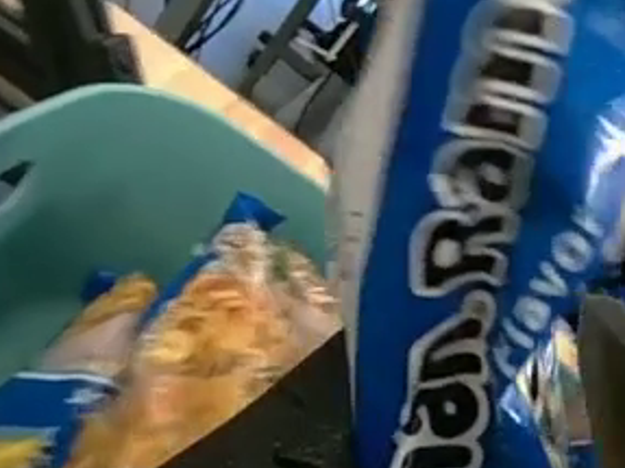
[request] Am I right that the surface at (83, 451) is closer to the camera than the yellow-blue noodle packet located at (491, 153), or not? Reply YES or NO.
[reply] NO
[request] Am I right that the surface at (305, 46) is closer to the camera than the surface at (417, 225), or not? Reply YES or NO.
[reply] NO
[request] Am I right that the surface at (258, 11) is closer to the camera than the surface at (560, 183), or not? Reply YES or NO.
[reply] NO
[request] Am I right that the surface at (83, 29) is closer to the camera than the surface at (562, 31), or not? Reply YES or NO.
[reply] NO
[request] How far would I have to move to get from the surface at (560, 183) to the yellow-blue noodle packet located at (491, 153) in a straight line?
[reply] distance from the surface at (560, 183) to the yellow-blue noodle packet located at (491, 153) is roughly 7 millimetres
